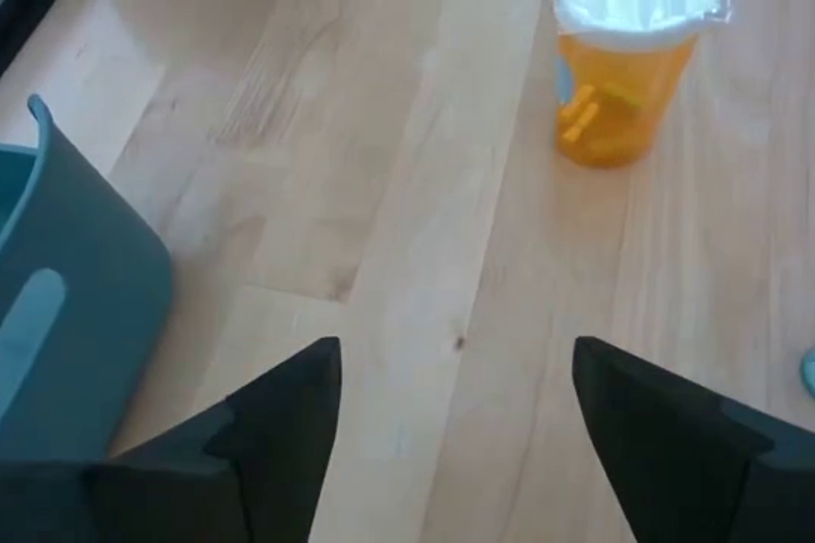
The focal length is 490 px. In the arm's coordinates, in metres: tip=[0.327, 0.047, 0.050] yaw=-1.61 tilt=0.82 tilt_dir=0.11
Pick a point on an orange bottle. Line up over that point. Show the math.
Orange bottle: at (628, 39)
Going straight down, the gripper lands at: (476, 410)
Offset right in the picture ≈ 0.049 m
Offset up in the picture ≈ 0.082 m
Picture right, in the arm's axes = (cos(yaw), sin(yaw)) = (cos(-1.61), sin(-1.61)) = (-0.039, -0.999)
Picture up, in the arm's axes = (-sin(yaw), cos(yaw)) = (0.999, -0.039)
Move = offset right × picture right + offset up × picture up = 0.049 × (-0.039, -0.999) + 0.082 × (0.999, -0.039) = (0.080, -0.052) m
Target = tip + move = (0.327, 0.047) + (0.080, -0.052) = (0.407, -0.005) m
Distance to move = √(0.080² + (-0.052)²) = 0.095 m
Lined up already (within 0.02 m)? 0.095 ≥ 0.02, so no
